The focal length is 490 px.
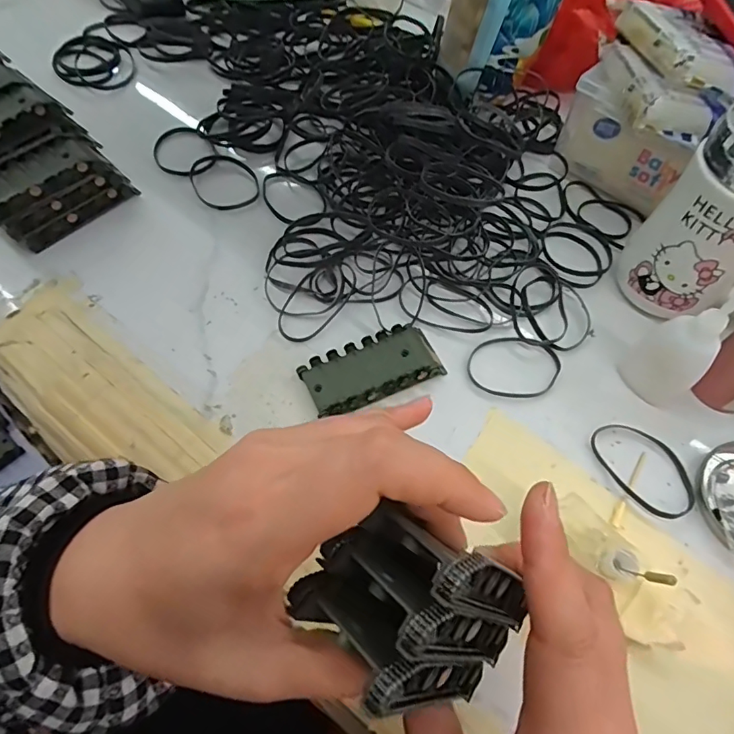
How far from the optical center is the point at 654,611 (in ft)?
0.823

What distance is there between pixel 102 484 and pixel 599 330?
1.136ft

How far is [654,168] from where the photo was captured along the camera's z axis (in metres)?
0.404

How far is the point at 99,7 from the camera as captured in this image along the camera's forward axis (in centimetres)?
56.0

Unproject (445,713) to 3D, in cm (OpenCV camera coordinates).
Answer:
(2.9, 13.0, 18.3)

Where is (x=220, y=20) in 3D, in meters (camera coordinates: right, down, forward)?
(-0.164, -0.389, 0.548)

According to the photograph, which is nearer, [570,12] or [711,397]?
[711,397]

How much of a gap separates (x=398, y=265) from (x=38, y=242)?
0.927ft

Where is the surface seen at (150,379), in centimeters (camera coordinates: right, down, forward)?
(-14.9, 0.8, 33.8)

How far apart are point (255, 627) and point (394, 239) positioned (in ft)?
0.968

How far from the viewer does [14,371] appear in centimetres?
34.0

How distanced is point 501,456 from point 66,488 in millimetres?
247

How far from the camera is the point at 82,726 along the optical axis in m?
0.167

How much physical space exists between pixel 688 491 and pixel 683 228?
172 millimetres

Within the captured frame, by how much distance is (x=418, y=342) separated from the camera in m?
0.352

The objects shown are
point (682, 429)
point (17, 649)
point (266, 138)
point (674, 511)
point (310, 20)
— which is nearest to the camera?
point (17, 649)

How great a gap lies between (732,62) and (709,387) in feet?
0.753

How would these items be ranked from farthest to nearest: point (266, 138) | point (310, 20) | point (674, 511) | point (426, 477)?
1. point (310, 20)
2. point (266, 138)
3. point (674, 511)
4. point (426, 477)

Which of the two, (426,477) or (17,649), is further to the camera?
(17,649)

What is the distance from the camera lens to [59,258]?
1.300 feet

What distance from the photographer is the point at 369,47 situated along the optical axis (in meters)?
0.506

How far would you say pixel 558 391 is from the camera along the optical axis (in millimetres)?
347

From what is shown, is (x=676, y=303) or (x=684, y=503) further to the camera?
(x=676, y=303)
